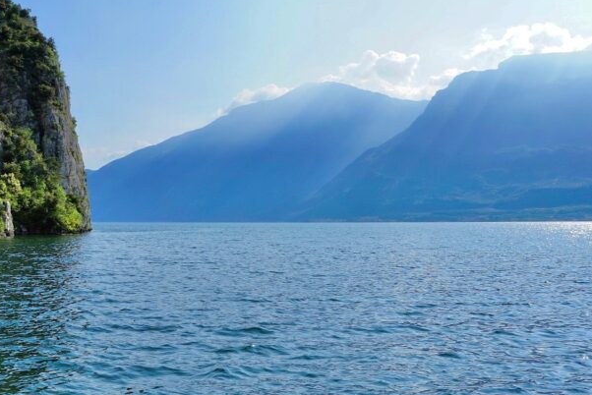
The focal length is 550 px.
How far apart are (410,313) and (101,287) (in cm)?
1935

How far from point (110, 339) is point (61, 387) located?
5788mm

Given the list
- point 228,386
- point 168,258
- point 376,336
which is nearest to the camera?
point 228,386

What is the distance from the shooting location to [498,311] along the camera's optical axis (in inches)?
1081

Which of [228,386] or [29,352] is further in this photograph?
[29,352]

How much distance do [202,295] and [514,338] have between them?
17.4 metres

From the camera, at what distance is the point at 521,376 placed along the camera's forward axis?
54.1 feet

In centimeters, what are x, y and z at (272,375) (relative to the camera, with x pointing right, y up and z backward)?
(-69, -513, -1600)

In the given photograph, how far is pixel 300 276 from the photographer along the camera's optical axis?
42.8 metres

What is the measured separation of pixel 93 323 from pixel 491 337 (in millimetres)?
16107

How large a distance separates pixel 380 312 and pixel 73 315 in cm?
1428

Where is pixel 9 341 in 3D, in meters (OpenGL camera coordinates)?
(-10.19, -5.09, -19.24)

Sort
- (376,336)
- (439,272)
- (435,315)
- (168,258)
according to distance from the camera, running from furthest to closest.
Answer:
1. (168,258)
2. (439,272)
3. (435,315)
4. (376,336)

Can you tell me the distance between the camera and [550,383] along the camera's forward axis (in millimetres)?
15917

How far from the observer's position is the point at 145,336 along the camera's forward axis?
20851 mm

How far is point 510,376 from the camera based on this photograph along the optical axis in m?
16.4

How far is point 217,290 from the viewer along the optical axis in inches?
1344

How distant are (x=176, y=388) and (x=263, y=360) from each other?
371 cm

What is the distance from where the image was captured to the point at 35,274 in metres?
39.2

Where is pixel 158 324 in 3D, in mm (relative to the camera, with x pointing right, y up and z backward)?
(-5823, -5346, -23092)

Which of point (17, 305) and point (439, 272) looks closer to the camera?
point (17, 305)

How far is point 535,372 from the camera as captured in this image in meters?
16.9

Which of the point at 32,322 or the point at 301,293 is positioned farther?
the point at 301,293
